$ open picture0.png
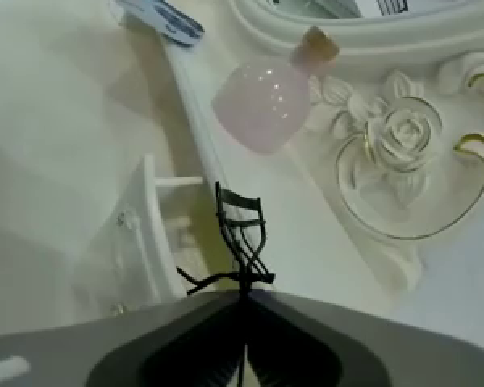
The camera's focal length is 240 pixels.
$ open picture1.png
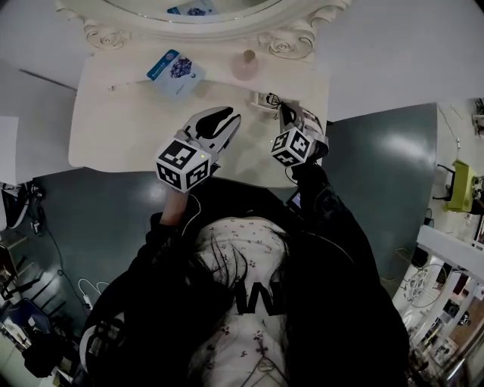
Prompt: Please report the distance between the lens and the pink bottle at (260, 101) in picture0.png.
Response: 18.1 centimeters

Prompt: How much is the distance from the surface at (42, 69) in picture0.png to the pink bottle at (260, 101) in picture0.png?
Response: 24.7 centimeters

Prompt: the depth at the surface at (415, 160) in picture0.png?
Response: 16.9 centimeters

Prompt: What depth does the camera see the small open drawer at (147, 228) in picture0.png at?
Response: 12.3 centimeters

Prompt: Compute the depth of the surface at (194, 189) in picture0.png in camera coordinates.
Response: 16.3 centimeters

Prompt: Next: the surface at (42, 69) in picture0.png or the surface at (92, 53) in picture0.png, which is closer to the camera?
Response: the surface at (42, 69) in picture0.png

